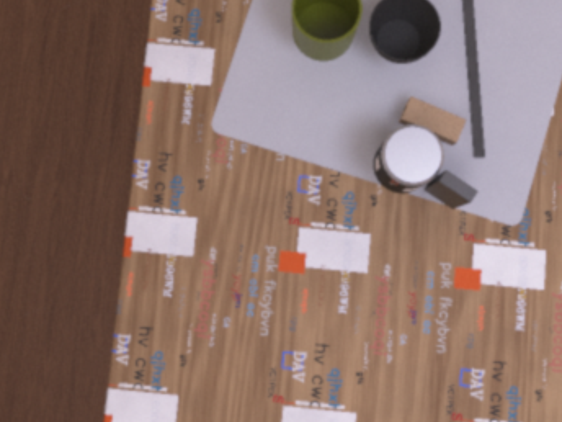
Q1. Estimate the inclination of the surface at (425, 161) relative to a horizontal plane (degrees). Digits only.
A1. 0

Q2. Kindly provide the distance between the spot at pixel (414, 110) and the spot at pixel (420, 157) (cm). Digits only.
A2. 10.6

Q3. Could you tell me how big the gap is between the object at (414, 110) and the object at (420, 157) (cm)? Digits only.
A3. 1.4

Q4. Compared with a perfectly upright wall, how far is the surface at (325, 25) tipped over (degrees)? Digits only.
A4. 90

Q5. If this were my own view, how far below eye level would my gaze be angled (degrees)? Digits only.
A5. 86

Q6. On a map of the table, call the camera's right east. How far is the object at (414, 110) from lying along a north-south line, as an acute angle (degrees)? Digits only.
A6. 62

